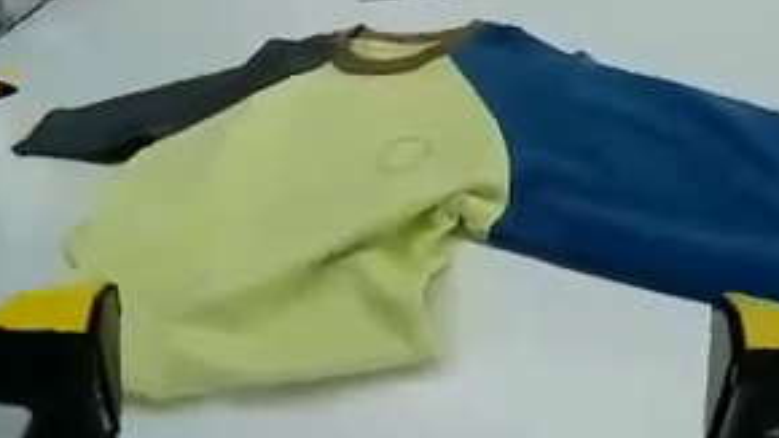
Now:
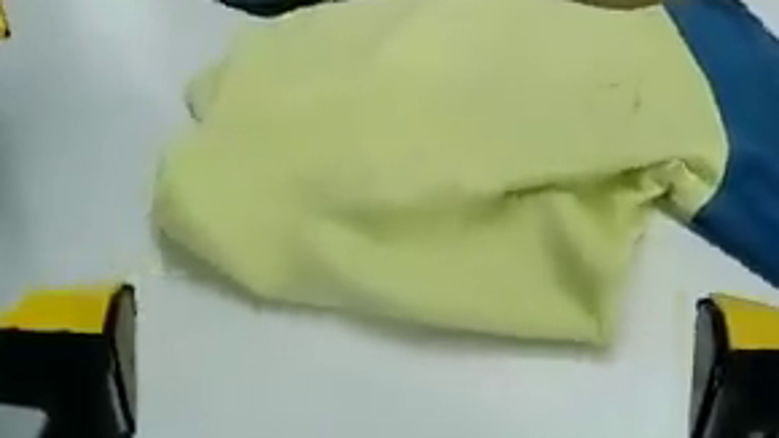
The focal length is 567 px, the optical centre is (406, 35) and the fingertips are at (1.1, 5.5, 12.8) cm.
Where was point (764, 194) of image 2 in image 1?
[554, 195]
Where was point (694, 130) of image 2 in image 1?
[479, 159]
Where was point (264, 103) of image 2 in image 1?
[123, 240]
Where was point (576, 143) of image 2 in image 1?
[378, 200]
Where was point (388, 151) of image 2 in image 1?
[226, 253]
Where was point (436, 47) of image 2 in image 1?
[255, 151]
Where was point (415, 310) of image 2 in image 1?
[270, 377]
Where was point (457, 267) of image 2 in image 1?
[295, 333]
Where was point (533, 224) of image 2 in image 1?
[347, 281]
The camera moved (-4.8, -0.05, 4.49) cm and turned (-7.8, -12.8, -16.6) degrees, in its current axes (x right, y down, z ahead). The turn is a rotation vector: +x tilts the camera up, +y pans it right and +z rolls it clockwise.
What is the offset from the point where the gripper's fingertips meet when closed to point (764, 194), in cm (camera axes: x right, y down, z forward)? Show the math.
Same point in image 1: (554, 195)
Lens distortion: too large to triangulate
Depth by eye ≈ 19.8 cm
Right of the camera ≈ 15.1 cm
Down from the camera ≈ 6.7 cm
From the fingertips = (right, down, depth) − fingertips = (15.1, 6.7, 19.8) − (1.1, 5.5, 12.8) = (14.0, 1.2, 7.0) cm
Between the fingers? no
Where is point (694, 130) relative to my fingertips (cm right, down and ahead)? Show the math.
Same point in image 1: (479, 159)
Lens distortion: too large to triangulate
Depth by eye ≈ 23.9 cm
Right of the camera ≈ 13.5 cm
Down from the camera ≈ 4.5 cm
From the fingertips = (right, down, depth) − fingertips = (13.5, 4.5, 23.9) − (1.1, 5.5, 12.8) = (12.4, -1.0, 11.1) cm
Between the fingers? no
